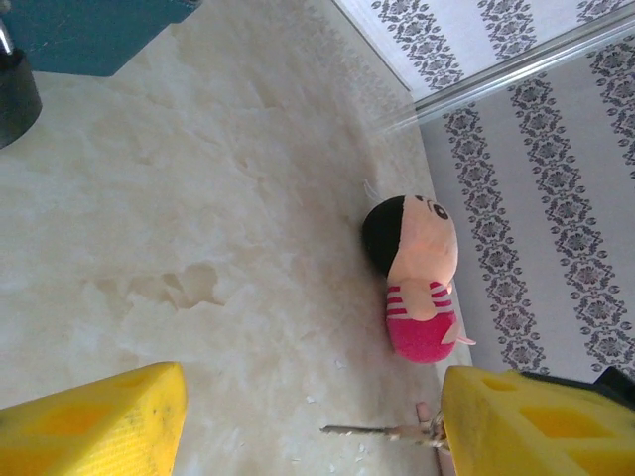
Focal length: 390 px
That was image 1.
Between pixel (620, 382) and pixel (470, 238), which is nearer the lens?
Pixel (620, 382).
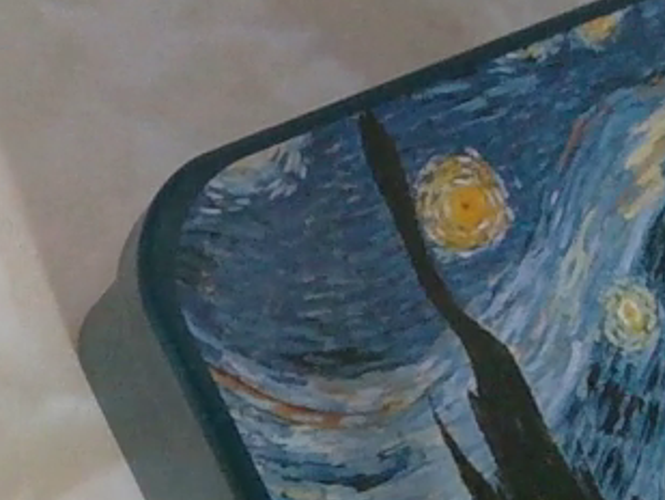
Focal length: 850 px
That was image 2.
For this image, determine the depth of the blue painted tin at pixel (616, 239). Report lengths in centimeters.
11.4 centimeters.
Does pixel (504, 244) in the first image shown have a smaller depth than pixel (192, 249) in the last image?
No.
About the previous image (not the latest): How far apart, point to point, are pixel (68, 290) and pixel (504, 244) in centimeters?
74.3 centimeters.
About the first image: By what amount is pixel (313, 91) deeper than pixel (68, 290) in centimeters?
25.5 centimeters.
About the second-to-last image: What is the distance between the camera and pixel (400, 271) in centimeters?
39.6 centimeters.
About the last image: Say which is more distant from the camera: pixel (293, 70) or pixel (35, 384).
Pixel (293, 70).
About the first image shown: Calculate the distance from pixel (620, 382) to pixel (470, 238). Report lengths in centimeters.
65.0 centimeters.
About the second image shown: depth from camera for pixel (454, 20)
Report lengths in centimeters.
20.8 centimeters.
